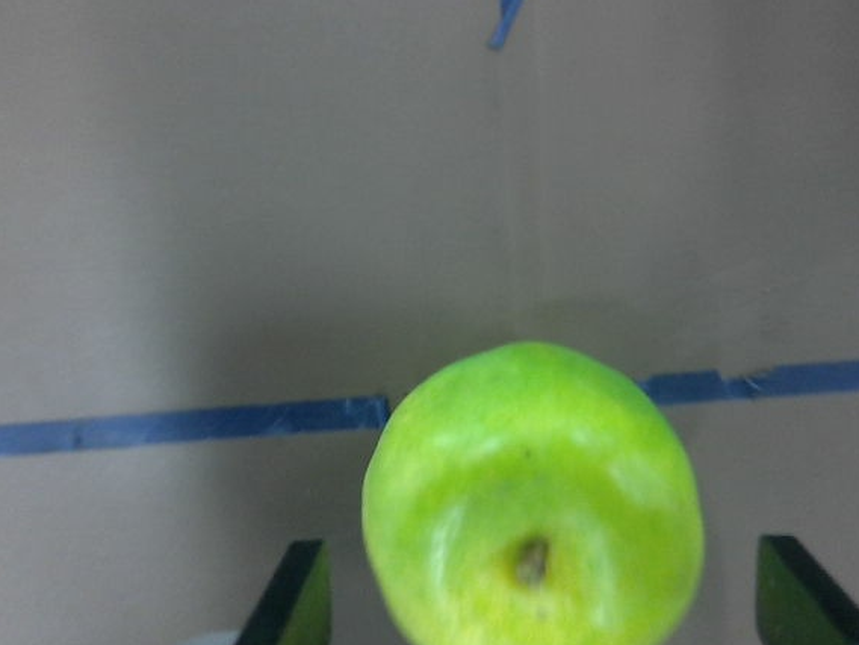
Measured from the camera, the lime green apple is 0.143 m away.
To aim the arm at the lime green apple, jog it 0.002 m left and 0.016 m up.
